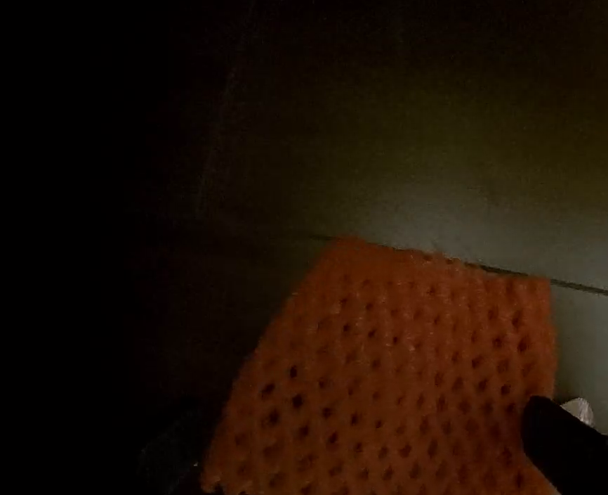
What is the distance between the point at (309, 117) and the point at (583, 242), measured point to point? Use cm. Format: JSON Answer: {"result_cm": 8.9}
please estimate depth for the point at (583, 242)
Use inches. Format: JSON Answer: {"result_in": 5.5}
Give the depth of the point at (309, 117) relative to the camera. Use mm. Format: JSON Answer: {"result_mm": 157}
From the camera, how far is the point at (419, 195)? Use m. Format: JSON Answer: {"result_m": 0.149}
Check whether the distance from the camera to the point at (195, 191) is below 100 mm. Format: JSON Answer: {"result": false}
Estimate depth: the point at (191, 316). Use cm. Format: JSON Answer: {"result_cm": 15.8}
